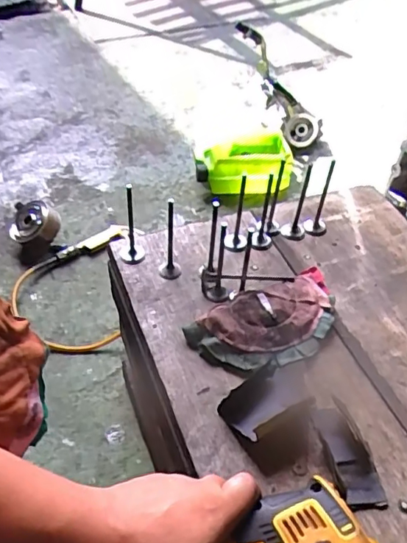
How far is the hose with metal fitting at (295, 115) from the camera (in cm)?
131.1
